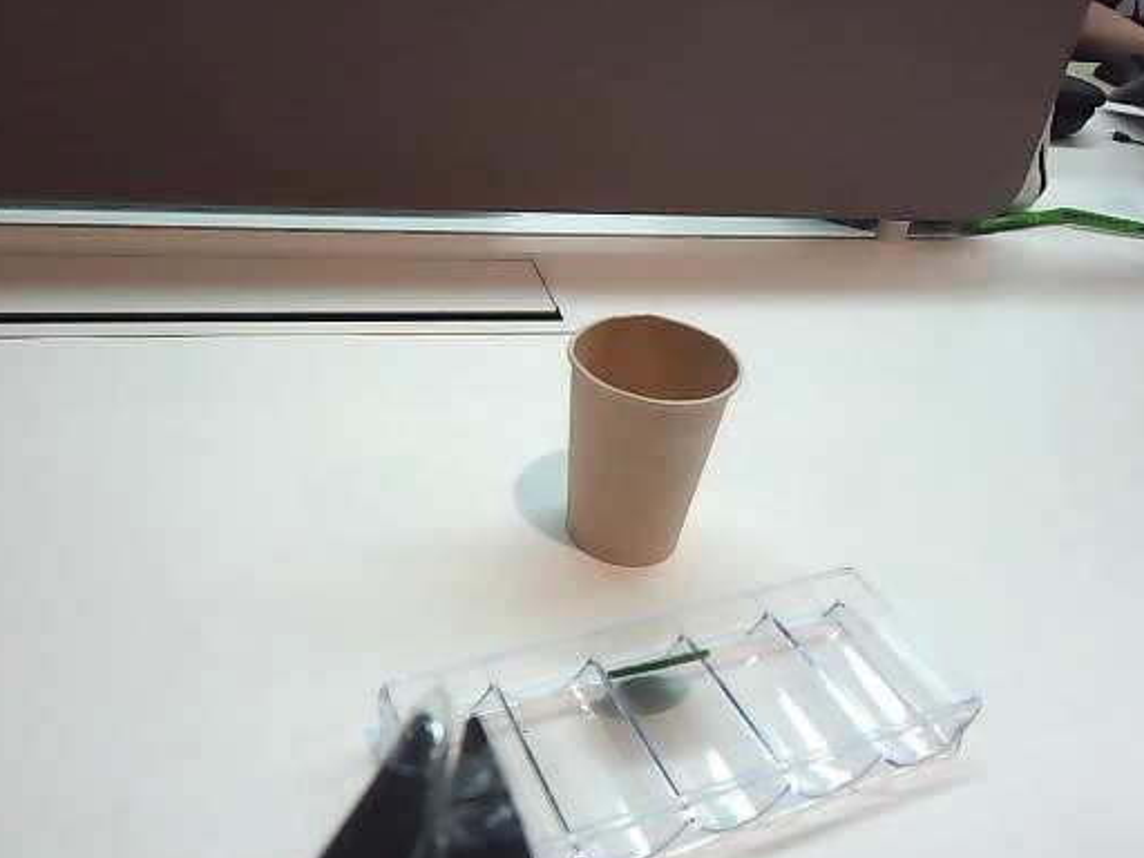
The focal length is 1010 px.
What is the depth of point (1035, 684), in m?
0.407
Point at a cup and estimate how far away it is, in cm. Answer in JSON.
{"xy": [620, 503], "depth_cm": 42.3}
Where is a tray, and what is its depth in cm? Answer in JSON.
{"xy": [660, 733], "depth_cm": 36.1}
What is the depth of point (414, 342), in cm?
59.4
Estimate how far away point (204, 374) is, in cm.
53.8
